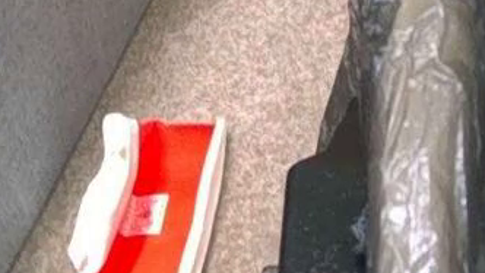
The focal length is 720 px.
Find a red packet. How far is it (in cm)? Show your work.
Position in the image: (142, 231)
Opposite edges: (77, 214), (206, 246)
Apparent size = √((206 - 77)² + (246 - 214)²) = 133 px
Real size ≈ 9.9 cm
Distance from the camera = focal length × real size / apparent size = 720 × 9.9 / 133 = 53.6 cm
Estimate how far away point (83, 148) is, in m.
0.609
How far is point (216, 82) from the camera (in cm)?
63.8
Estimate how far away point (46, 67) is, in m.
0.563
